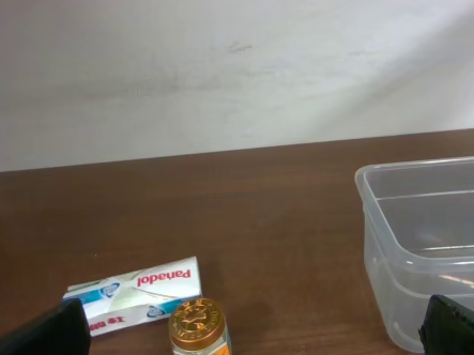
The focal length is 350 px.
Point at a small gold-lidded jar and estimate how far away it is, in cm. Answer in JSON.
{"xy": [197, 326], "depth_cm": 23.8}
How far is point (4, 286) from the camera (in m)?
0.375
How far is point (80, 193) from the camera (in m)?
0.551
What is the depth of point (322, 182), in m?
0.497
